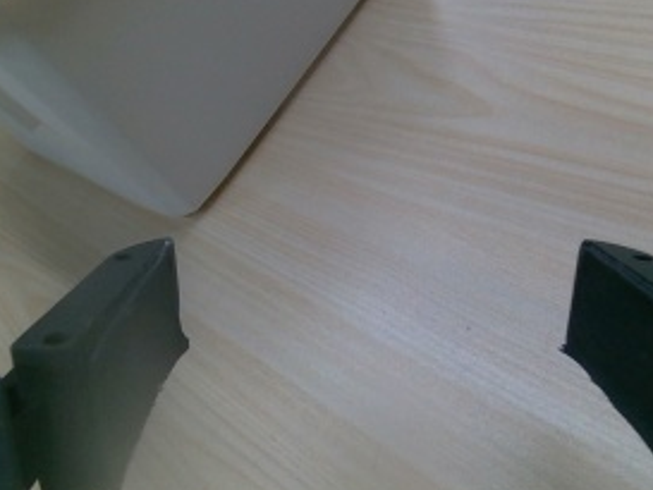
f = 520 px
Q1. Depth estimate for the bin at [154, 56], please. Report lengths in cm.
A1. Maybe 18.0 cm.

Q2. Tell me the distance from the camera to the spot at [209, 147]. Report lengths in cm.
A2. About 21.9 cm.

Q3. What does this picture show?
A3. A robot gripper's two open dark fingers are above a light wood-grain surface, with part of a smooth grey object at the upper left.

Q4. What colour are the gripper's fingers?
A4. The gripper's fingers are black.

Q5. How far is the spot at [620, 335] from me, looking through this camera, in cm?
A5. That's 8.7 cm.

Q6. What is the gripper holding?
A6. Nothing.

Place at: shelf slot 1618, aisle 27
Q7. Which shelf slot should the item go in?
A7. The item should go in shelf slot 1618.

